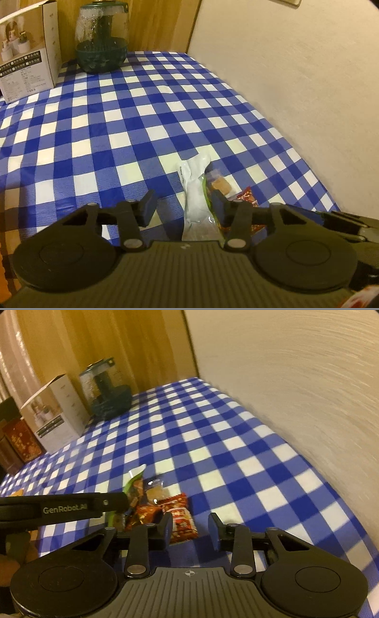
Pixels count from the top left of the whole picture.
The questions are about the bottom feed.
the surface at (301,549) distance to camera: 65 millimetres.
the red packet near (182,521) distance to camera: 180 millimetres.
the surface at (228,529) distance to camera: 96 millimetres.
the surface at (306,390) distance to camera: 168 millimetres.
